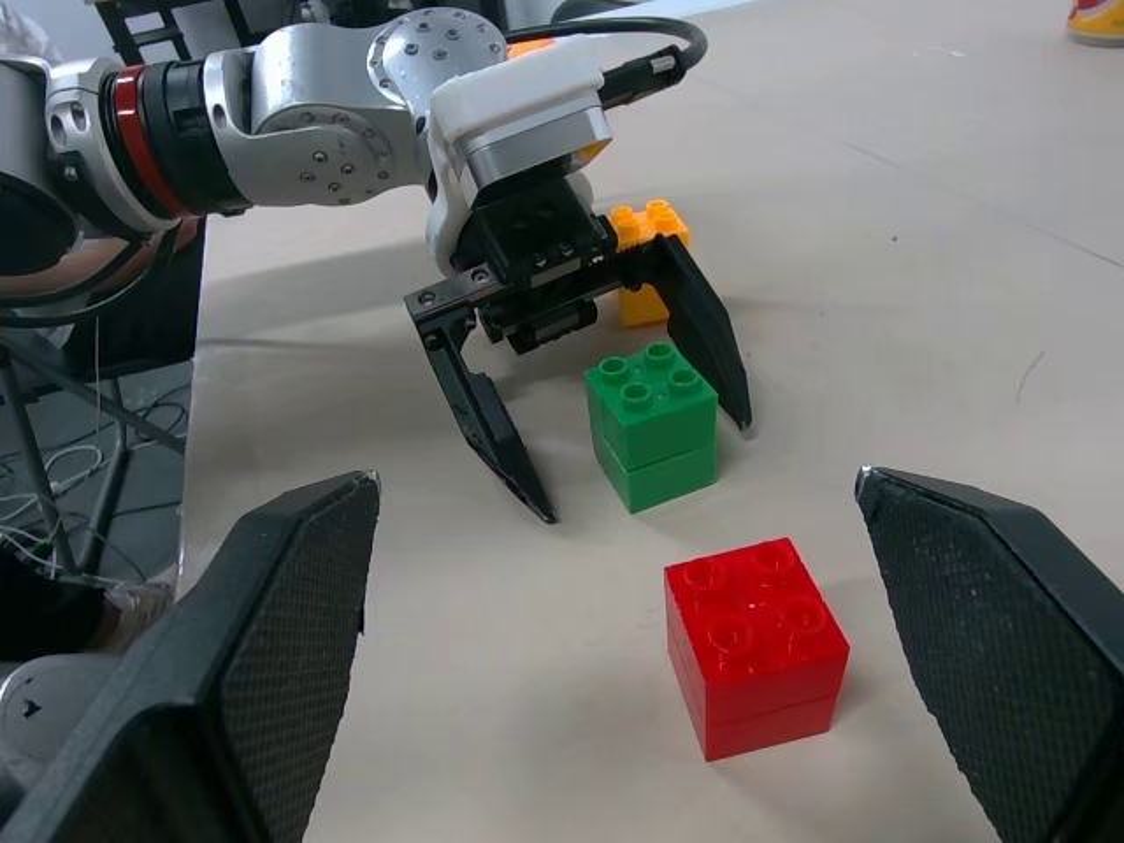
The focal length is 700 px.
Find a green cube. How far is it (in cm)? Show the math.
Location: (654, 408)
Endpoints: (591, 419), (712, 389)
Size in pixels = √((712 - 591)² + (419 - 389)²) = 125 px
Real size ≈ 3.7 cm
Depth = focal length × real size / size in pixels = 700 × 3.7 / 125 = 20.7 cm
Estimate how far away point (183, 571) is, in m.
0.226
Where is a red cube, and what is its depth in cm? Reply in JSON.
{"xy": [759, 650], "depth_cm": 13.3}
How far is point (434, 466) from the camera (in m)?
0.244
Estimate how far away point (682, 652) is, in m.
0.153
